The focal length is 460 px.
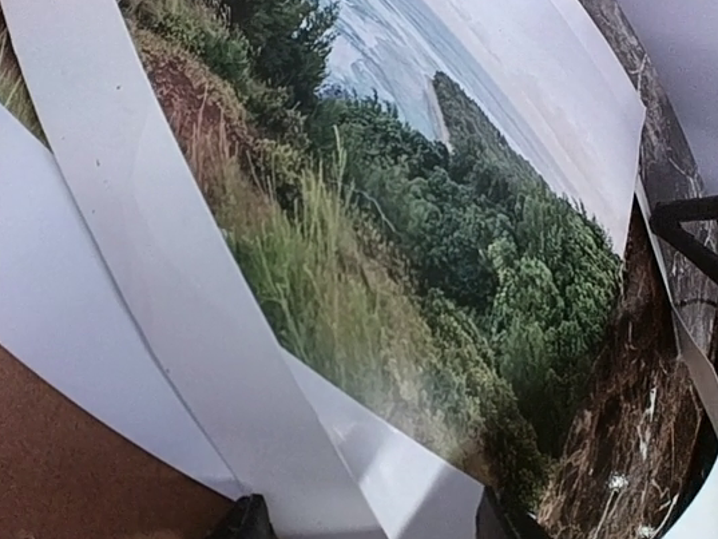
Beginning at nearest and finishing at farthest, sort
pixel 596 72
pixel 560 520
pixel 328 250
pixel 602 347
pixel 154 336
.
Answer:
pixel 154 336 < pixel 328 250 < pixel 560 520 < pixel 602 347 < pixel 596 72

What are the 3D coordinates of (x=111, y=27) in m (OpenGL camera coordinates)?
(-0.059, 0.057, -0.088)

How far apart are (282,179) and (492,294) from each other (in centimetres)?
7.8

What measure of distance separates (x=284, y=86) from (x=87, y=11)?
55 mm

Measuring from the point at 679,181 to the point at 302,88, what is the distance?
0.321 meters

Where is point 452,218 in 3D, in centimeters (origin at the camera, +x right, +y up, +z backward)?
(2.9, 1.6, -13.9)

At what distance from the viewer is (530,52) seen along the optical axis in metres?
0.182

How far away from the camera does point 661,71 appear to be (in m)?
0.333

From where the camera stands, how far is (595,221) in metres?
0.190

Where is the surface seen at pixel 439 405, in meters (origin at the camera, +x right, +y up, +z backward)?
(0.023, -0.039, -0.128)

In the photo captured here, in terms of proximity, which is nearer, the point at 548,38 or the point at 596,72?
the point at 548,38

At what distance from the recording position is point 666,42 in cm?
31.5

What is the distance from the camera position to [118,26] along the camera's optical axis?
3.49 inches

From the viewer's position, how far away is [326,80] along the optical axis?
0.394 feet

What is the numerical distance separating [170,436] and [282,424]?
2.6 cm

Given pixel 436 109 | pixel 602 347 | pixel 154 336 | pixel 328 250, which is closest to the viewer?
pixel 154 336

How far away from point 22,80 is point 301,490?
4.49 inches

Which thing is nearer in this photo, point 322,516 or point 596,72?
point 322,516

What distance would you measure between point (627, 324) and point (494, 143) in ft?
0.414

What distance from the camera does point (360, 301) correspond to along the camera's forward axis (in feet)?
0.385

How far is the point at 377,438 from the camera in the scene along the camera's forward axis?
0.378ft

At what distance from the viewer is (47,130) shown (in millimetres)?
79

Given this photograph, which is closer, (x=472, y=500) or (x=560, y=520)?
(x=472, y=500)
